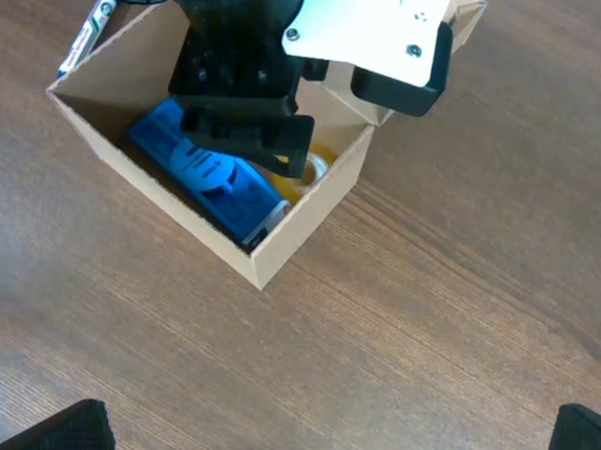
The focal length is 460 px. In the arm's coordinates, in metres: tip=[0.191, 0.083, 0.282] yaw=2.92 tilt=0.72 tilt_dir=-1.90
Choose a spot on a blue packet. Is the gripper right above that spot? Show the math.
Blue packet: pixel (218, 178)
Going straight down, the gripper lands at: (298, 397)
Error right in the image ≈ -0.074 m
Error up in the image ≈ 0.176 m
Image right, in the arm's axes = (cos(yaw), sin(yaw)) = (cos(2.92), sin(2.92)) = (-0.976, 0.220)
Image up, in the arm's axes = (-sin(yaw), cos(yaw)) = (-0.220, -0.976)
Move = error right · image right + error up · image up = -0.074 · (-0.976, 0.220) + 0.176 · (-0.220, -0.976) = (0.034, -0.188) m
New position = tip + move = (0.191, 0.083) + (0.034, -0.188) = (0.225, -0.105) m
Length of the move = √(0.034² + (-0.188)²) = 0.191 m
Lined up (within 0.02 m)? 0.191 ≥ 0.02, so no
